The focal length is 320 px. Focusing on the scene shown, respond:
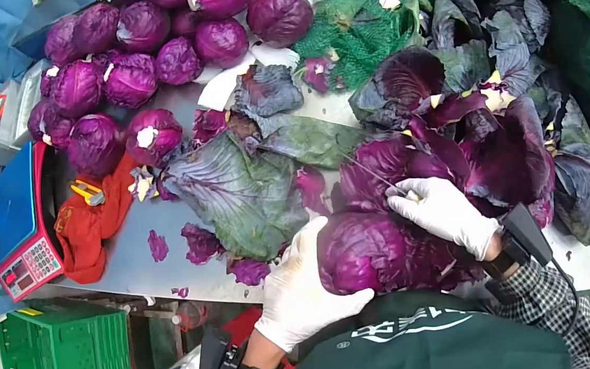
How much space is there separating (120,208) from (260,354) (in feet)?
1.33

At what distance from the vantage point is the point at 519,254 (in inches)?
10.52

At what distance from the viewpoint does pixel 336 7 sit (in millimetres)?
475

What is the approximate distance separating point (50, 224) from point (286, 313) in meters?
0.59

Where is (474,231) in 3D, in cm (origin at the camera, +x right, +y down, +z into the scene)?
(19.5, 4.6, 31.0)

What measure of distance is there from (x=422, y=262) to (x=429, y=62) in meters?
0.28

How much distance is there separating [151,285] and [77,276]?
19.9cm

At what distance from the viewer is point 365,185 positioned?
1.392 ft

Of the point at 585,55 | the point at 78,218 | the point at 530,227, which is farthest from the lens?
the point at 78,218

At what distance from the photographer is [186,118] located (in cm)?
56.3

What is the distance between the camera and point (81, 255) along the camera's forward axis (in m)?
0.53

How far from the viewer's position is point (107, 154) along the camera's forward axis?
510 mm

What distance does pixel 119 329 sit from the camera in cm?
79.9

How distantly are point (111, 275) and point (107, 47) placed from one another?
0.44 metres

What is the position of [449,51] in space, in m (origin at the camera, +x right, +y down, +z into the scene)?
(0.223, -0.208, 0.415)

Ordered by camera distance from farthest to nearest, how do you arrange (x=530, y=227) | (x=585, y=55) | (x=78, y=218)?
(x=78, y=218)
(x=585, y=55)
(x=530, y=227)

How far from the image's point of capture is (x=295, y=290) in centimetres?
32.7

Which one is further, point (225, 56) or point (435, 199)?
point (225, 56)

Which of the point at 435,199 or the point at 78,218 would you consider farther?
the point at 78,218

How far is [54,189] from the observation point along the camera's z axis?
59.4cm

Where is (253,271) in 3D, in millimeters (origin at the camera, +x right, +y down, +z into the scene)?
(-65, 131, 474)

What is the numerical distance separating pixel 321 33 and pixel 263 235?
1.100ft
